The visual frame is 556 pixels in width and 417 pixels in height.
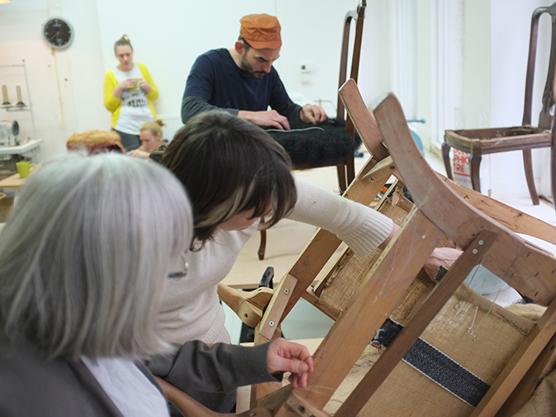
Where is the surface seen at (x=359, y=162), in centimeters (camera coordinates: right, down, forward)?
(84, -47, 489)

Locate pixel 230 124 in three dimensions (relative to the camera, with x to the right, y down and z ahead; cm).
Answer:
(-8, -15, 83)

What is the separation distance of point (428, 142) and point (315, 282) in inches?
141

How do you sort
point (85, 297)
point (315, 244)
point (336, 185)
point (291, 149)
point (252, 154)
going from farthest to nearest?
1. point (336, 185)
2. point (291, 149)
3. point (315, 244)
4. point (252, 154)
5. point (85, 297)

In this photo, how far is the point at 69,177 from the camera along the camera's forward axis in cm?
52

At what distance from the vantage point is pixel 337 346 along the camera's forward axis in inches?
31.7

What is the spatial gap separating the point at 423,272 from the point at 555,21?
2.15m

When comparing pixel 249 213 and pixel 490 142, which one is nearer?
pixel 249 213

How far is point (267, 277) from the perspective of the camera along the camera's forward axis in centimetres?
156

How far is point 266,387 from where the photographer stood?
3.78 feet

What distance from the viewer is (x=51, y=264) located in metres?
0.50

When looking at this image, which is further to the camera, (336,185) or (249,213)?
(336,185)

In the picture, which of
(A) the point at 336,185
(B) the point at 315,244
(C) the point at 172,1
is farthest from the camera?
(C) the point at 172,1

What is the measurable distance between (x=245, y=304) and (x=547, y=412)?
0.80m

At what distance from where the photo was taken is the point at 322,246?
4.27ft

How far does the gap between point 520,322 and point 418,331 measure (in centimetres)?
25

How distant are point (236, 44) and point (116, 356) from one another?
2.16 metres

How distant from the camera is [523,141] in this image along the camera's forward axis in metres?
2.57

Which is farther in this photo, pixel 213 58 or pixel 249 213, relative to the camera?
pixel 213 58

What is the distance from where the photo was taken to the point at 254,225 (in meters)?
1.01

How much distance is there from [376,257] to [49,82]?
5552mm

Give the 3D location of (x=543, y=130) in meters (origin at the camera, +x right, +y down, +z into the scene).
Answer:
(1.50, -0.44, 2.69)

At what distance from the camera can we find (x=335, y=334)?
0.80m
